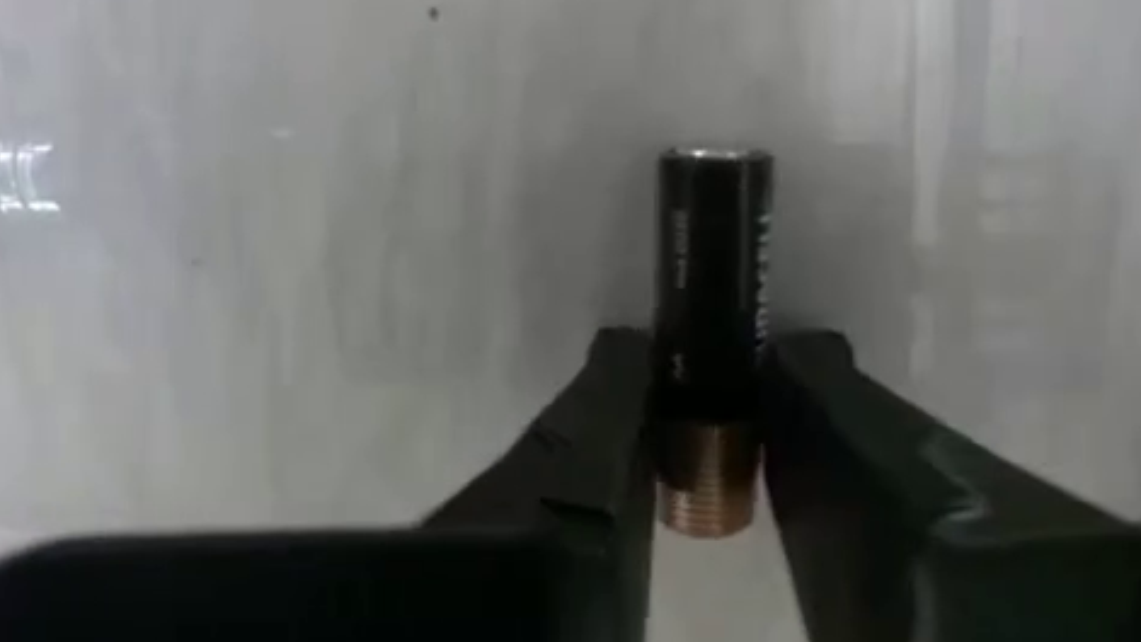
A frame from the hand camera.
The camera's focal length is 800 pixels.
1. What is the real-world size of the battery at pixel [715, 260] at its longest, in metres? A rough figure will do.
0.05 metres
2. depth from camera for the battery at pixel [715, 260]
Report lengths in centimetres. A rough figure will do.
10 centimetres
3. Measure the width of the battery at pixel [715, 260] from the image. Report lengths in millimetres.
13 millimetres
